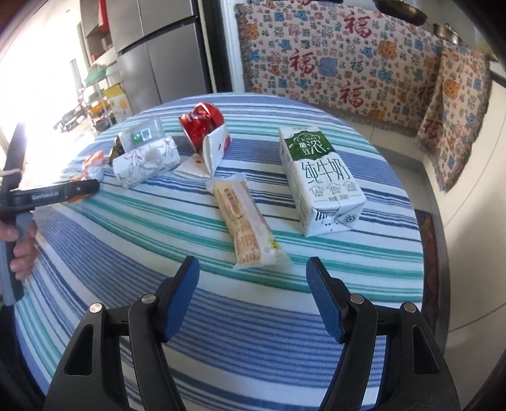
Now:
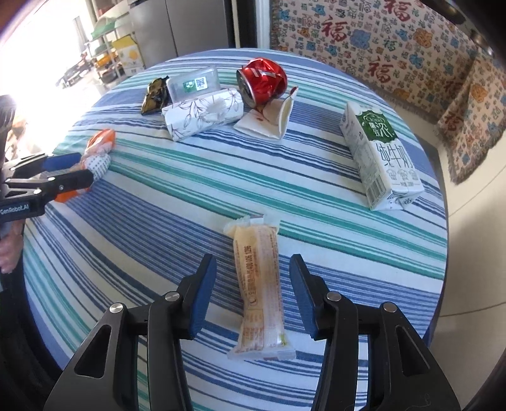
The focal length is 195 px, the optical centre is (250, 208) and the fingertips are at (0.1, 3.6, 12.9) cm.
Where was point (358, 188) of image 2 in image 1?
[289, 215]
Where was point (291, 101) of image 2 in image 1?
[208, 138]
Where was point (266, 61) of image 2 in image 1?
[204, 105]
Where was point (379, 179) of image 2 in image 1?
[302, 199]
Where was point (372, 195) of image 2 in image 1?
[301, 219]
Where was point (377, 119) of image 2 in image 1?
[310, 137]
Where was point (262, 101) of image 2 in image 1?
[200, 143]
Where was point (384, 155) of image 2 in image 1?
[310, 172]
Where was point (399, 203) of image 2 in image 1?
[340, 222]
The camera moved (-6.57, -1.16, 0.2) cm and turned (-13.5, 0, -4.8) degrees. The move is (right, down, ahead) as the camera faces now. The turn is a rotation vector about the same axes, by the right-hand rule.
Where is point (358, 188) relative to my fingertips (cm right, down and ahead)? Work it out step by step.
Same point in image 1: (289, 215)
Lens distortion: too large to triangulate
Depth by eye: about 16.3 cm
Right of the camera: about 10.2 cm
Down from the camera: about -1.9 cm
Offset = (right, down, depth) - fingertips = (10.2, -1.9, 16.3) - (0.1, 3.6, 12.9) = (10.1, -5.5, 3.4) cm
Would the fingertips close on that exact spot? no
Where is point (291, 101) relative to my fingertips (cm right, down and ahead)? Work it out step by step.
Same point in image 1: (208, 138)
Lens distortion: too large to triangulate
Depth by eye: about 15.1 cm
Right of the camera: about 3.7 cm
Down from the camera: about -9.5 cm
Offset = (right, down, depth) - fingertips = (3.7, -9.5, 15.1) - (0.1, 3.6, 12.9) = (3.6, -13.1, 2.2) cm
Would the fingertips close on that exact spot? no
